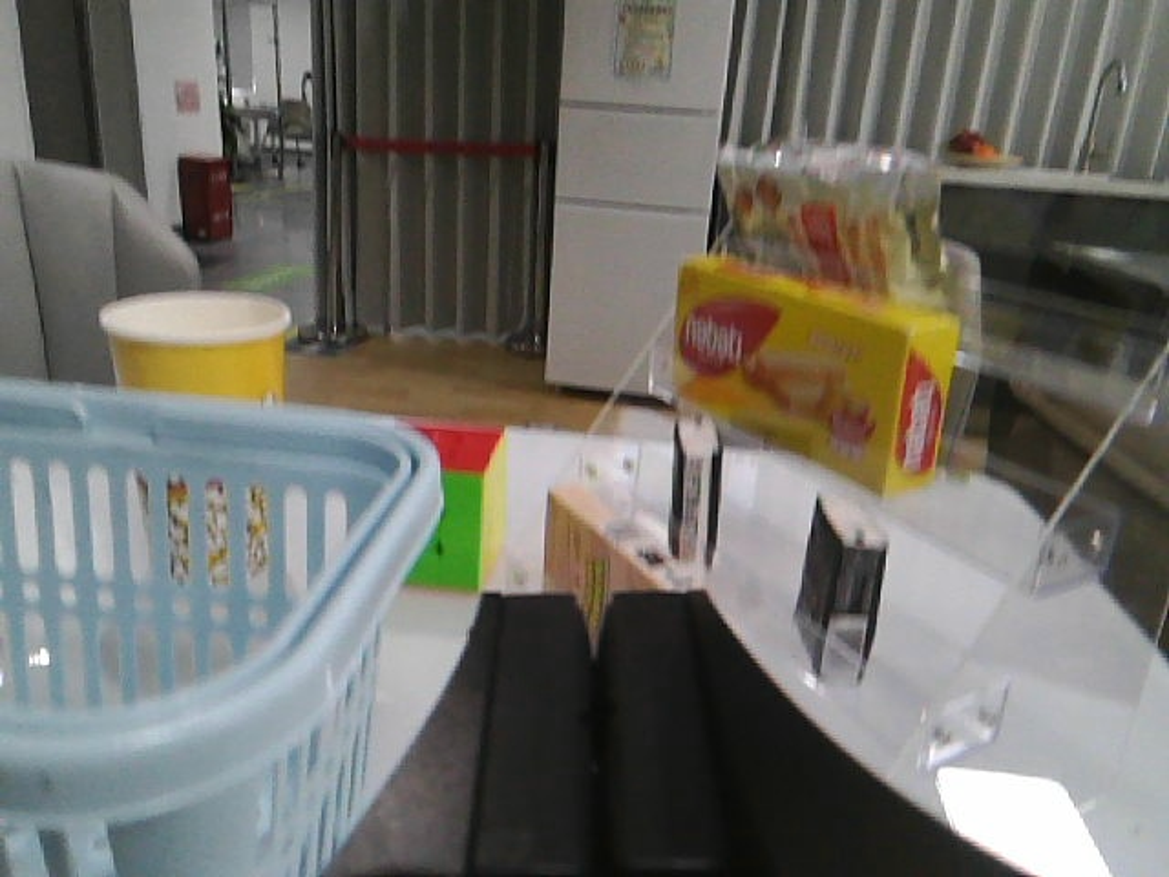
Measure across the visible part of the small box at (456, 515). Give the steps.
Real size ≈ 12.4 cm
Endpoints: (456, 587), (458, 424)
Apparent size = √((458 − 456)² + (587 − 424)²) = 163 px
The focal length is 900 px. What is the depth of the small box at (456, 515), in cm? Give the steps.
Depth = focal length × real size ÷ apparent size = 900 × 12.4 ÷ 163 = 68.5 cm
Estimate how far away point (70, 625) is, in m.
0.449
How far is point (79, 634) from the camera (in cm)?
45.0
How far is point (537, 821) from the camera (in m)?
0.073
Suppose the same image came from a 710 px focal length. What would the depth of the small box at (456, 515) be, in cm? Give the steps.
Depth = focal length × real size ÷ apparent size = 710 × 12.4 ÷ 163 = 54.0 cm
